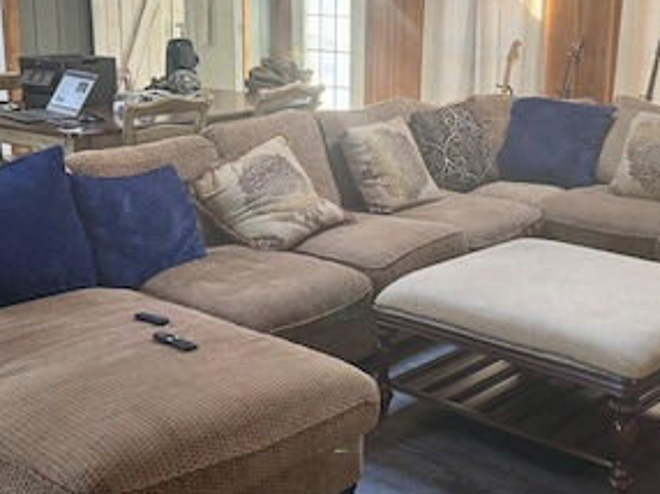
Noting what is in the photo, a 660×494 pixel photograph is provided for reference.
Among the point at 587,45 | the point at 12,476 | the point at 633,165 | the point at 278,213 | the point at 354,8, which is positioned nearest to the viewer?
the point at 12,476

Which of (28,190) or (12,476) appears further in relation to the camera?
(28,190)

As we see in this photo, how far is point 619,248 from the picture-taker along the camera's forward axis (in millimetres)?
4290

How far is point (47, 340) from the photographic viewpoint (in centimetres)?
266

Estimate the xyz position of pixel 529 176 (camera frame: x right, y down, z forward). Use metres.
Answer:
(1.01, -0.36, 4.99)

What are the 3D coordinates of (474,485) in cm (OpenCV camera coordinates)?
(42, 70, 293)

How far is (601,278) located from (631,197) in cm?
151

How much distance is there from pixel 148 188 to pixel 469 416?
1.34 metres

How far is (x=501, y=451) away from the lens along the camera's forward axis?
10.4ft

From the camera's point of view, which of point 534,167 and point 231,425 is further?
point 534,167

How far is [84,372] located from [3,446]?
284 mm

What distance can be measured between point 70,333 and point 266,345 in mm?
536

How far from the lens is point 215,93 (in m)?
6.30

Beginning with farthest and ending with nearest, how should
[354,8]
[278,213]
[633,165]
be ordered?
[354,8] → [633,165] → [278,213]

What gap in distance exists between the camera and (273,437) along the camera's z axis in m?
2.34

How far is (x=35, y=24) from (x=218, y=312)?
516 cm

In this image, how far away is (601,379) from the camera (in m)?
2.72

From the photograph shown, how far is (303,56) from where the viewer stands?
8.81 meters

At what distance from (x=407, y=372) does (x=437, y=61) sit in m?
4.82

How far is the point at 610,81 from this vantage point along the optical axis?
6.94m

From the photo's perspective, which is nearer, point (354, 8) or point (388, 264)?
point (388, 264)

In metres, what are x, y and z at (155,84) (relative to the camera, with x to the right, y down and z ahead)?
(-1.04, -0.97, 5.87)

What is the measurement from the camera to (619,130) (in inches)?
194
